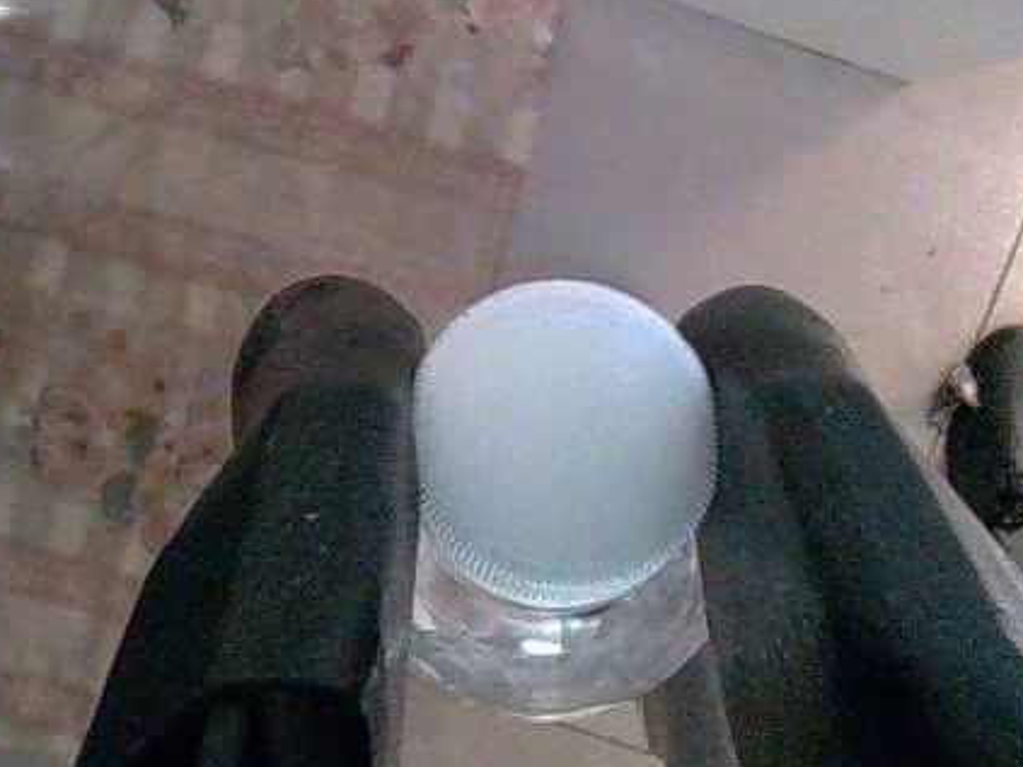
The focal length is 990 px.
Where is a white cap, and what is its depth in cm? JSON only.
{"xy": [562, 398], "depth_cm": 8.5}
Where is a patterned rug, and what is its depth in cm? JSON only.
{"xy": [223, 83], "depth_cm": 64.2}
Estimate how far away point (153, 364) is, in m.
0.663
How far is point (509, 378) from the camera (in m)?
0.086
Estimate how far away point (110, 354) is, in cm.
66.3
